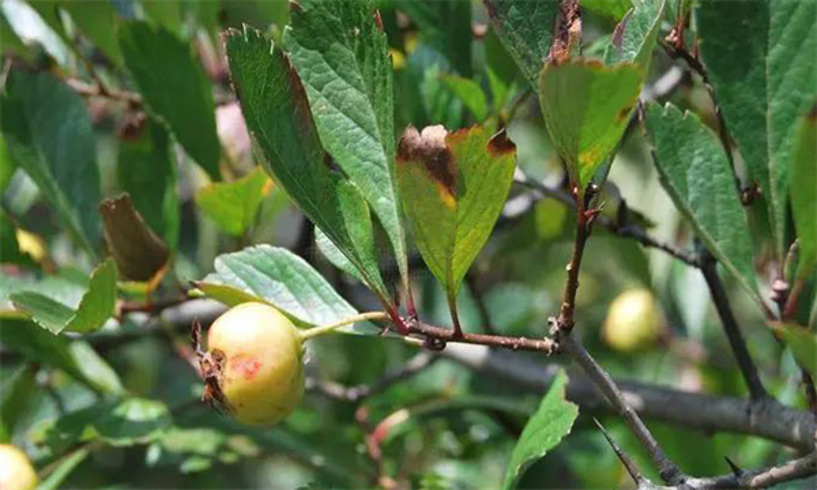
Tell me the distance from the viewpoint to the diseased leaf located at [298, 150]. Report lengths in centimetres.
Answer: The distance between the lens and the diseased leaf located at [298, 150] is 27.1 cm.
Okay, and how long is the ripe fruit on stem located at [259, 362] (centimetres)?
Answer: Taking its longest dimension, the ripe fruit on stem located at [259, 362] measures about 2.7 cm.
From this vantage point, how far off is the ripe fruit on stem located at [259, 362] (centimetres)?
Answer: From the viewpoint of this photo, the ripe fruit on stem located at [259, 362] is 26.8 cm away.
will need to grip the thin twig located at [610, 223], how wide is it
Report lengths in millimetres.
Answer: The thin twig located at [610, 223] has a width of 2 mm.
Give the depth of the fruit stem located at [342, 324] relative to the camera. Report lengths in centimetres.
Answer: The camera sees the fruit stem located at [342, 324] at a depth of 27.9 cm.
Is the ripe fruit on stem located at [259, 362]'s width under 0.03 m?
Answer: yes
